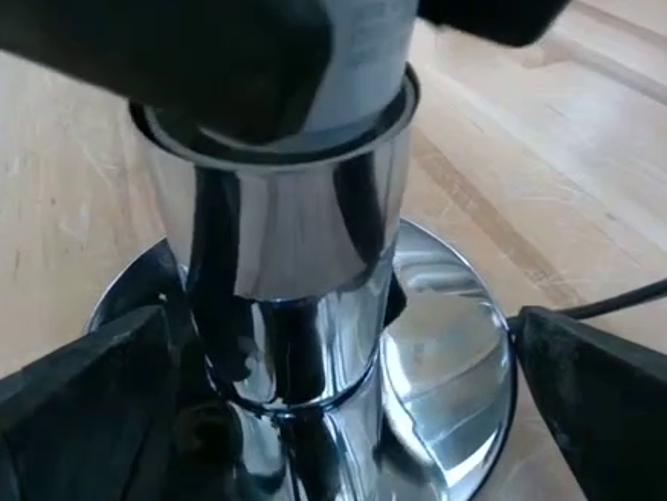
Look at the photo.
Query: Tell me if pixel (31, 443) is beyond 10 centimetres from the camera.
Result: No.
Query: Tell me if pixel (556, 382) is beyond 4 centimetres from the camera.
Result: Yes.
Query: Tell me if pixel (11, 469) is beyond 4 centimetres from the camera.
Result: Yes.
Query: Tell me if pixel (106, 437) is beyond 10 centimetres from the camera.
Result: No.
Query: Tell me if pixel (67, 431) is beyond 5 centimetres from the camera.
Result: Yes.
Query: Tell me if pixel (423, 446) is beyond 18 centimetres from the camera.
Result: No.
